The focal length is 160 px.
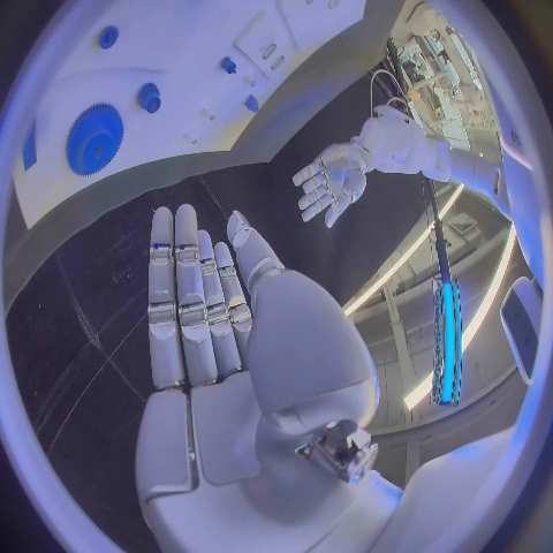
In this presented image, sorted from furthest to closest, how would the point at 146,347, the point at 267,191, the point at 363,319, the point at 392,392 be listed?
the point at 363,319 > the point at 392,392 > the point at 267,191 > the point at 146,347

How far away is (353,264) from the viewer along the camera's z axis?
1.115 m

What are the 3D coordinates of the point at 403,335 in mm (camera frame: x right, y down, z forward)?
(1989, 713, 1766)

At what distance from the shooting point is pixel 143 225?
569 mm

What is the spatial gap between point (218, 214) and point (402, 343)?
2625 mm

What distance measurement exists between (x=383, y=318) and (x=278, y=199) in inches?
113.91

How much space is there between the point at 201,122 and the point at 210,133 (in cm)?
4.4

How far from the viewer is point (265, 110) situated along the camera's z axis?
28.5cm

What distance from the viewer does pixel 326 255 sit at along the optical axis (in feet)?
3.547

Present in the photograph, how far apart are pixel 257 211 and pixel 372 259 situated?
3.117ft

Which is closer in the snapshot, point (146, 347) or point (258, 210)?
point (146, 347)

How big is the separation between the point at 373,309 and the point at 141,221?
353.7cm

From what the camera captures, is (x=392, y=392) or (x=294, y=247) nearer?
(x=294, y=247)

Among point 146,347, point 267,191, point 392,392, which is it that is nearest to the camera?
point 146,347

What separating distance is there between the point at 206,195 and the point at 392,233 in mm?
1369

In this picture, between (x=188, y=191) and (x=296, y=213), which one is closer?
(x=188, y=191)

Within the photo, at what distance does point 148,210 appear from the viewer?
578mm

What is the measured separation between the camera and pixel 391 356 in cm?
216.9

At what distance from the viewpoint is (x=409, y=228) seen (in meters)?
1.019

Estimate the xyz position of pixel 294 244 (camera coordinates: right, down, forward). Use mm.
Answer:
(158, -174, 1046)

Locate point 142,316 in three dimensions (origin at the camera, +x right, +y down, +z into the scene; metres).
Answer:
(-0.554, 0.137, 0.525)

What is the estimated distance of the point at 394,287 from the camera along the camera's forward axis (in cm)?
245.2

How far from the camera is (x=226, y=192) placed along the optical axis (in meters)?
0.841
